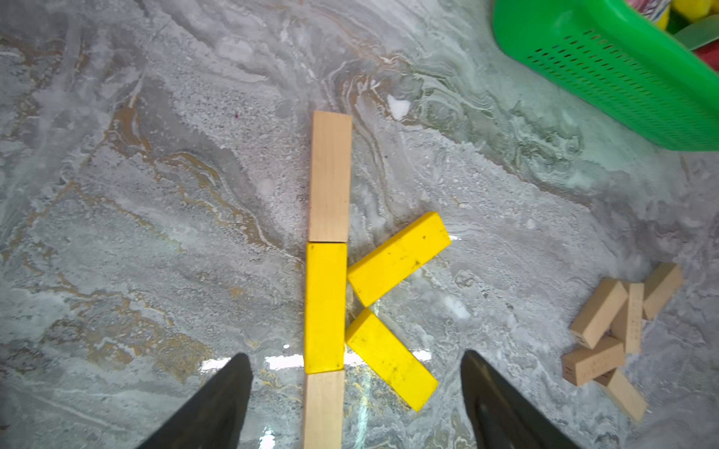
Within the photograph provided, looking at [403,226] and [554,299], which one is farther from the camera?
[554,299]

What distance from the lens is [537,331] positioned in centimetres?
26.5

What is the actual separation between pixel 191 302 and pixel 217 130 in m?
0.115

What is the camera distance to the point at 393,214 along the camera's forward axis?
0.710ft

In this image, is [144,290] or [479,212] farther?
[479,212]

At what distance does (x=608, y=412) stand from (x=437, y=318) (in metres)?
0.270

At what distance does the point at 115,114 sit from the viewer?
0.161 meters

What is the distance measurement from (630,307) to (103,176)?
0.500 metres

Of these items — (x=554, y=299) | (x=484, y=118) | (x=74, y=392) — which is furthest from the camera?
(x=554, y=299)

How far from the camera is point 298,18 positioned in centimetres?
19.0

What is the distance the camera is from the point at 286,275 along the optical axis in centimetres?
19.4

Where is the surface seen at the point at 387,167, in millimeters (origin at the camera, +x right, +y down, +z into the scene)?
(26, -43, 214)

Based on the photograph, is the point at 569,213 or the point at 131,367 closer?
the point at 131,367

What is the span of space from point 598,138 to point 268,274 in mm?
370

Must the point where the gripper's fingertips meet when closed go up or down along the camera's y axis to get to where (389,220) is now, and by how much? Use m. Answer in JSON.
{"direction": "up", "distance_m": 0.050}

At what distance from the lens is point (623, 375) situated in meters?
0.283

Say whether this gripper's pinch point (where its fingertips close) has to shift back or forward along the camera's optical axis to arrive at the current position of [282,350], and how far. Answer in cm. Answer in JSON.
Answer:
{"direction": "forward", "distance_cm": 9.9}

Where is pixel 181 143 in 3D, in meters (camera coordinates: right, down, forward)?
(-0.119, -0.050, 0.172)

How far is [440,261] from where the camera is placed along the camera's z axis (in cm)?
23.1

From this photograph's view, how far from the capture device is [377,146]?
0.211 m

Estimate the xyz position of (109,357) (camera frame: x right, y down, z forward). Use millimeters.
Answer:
(-161, 84, 164)

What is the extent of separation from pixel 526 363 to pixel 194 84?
0.378 metres

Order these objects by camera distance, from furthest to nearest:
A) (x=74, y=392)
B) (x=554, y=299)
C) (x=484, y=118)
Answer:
(x=554, y=299) → (x=484, y=118) → (x=74, y=392)

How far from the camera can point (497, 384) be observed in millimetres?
75

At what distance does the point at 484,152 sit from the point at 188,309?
0.275 meters

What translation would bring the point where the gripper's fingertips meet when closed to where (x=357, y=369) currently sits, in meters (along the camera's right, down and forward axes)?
(0.001, 0.067, 0.117)

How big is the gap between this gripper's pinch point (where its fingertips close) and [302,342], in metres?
0.119
